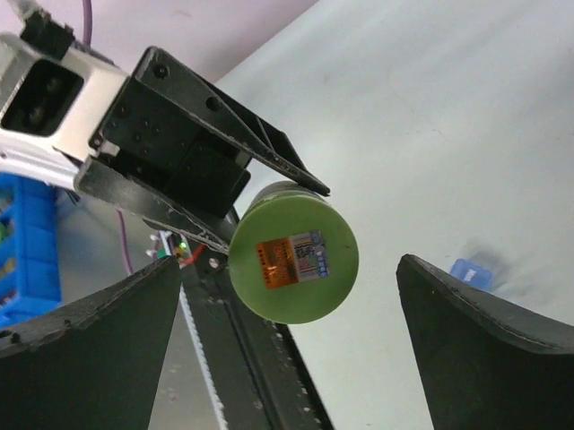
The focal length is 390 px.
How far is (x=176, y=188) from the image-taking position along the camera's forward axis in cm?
25.6

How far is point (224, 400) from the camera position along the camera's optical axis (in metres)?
0.508

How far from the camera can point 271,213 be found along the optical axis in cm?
13.8

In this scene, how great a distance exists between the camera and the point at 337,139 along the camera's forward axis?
0.584 metres

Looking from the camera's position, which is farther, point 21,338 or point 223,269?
point 223,269

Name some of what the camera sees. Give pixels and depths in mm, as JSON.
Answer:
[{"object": "blue bin", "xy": [5, 251], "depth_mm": 775}]

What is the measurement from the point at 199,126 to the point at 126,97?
45 mm

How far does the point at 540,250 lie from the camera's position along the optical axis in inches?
16.39

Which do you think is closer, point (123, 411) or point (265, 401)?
point (123, 411)

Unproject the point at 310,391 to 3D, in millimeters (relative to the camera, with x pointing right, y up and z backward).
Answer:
(29, -217, -473)

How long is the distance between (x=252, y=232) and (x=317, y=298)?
0.114 ft

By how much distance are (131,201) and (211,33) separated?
606 mm

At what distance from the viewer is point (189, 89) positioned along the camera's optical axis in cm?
21.6

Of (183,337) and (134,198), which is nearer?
(134,198)

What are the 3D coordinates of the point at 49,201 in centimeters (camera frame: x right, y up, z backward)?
(-51.6, 3.0, -83.7)

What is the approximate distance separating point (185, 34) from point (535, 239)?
2.149 ft

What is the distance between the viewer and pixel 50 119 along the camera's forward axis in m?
0.211

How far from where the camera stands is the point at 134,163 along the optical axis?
0.247m
